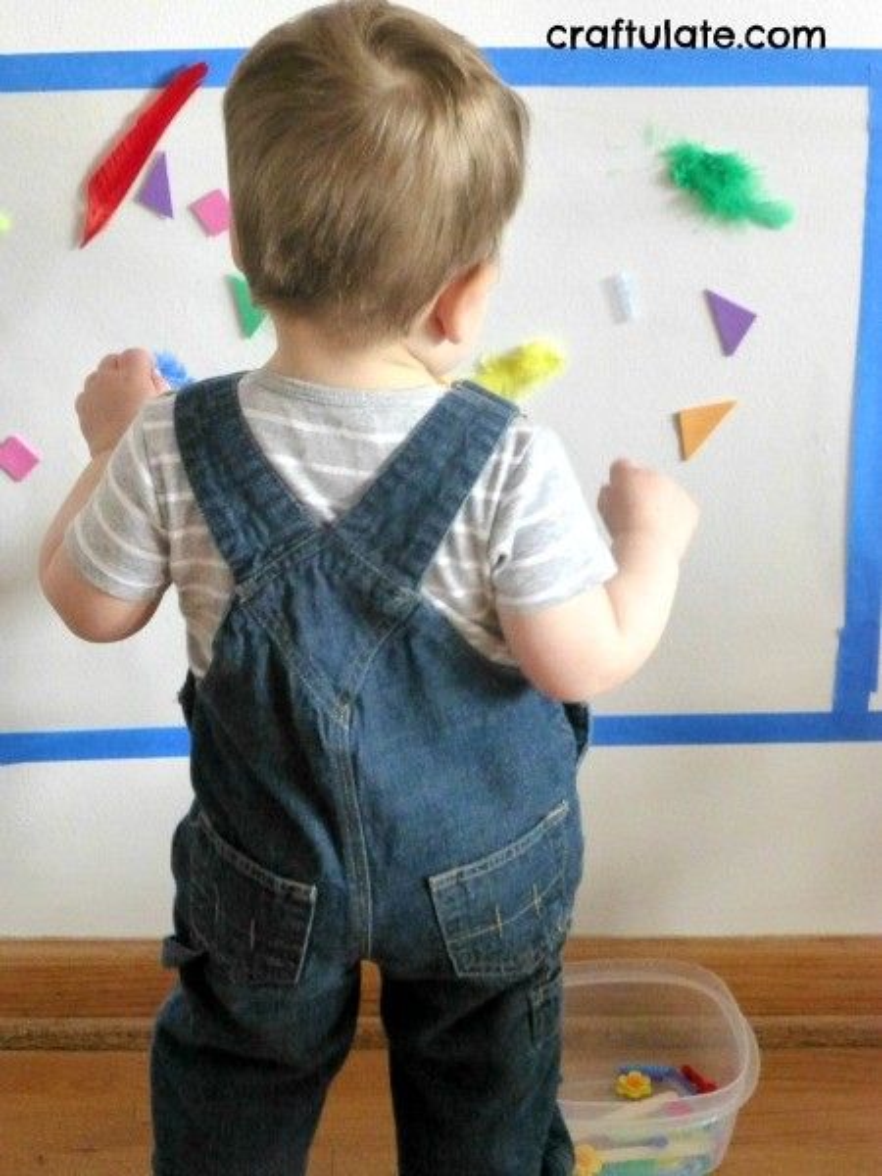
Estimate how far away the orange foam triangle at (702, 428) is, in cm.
106.8
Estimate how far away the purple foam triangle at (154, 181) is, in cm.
100.8
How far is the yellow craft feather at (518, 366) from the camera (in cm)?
105.2
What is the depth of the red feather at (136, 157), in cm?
99.9
